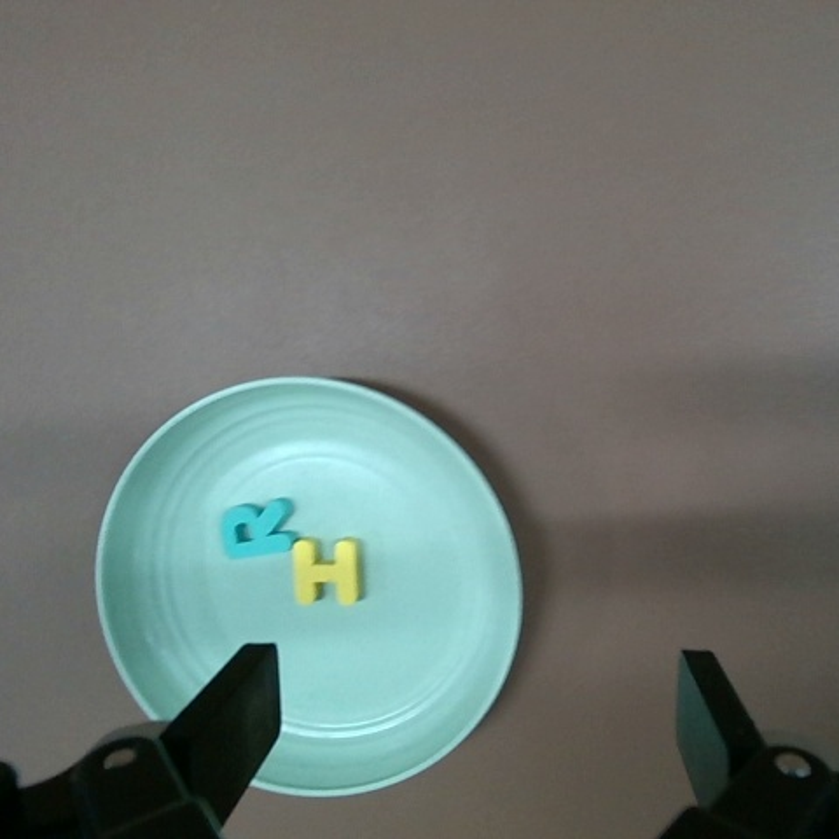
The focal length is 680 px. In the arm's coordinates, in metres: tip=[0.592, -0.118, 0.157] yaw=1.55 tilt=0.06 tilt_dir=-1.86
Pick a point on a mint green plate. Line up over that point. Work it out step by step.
Mint green plate: pixel (390, 677)
Where the gripper would land: (520, 531)
Error right in the picture ≈ -0.066 m
Error up in the picture ≈ -0.072 m
Picture right, in the arm's axes = (cos(yaw), sin(yaw)) = (cos(1.55), sin(1.55)) = (0.021, 1.000)
Picture up, in the arm's axes = (-sin(yaw), cos(yaw)) = (-1.000, 0.021)
Move = error right × picture right + error up × picture up = -0.066 × (0.021, 1.000) + (-0.072) × (-1.000, 0.021) = (0.071, -0.068) m
Target = tip + move = (0.592, -0.118) + (0.071, -0.068) = (0.663, -0.186) m
Distance to move = √(0.071² + (-0.068)²) = 0.098 m
Lined up to begin with (within 0.02 m)? 0.098 ≥ 0.02, so no
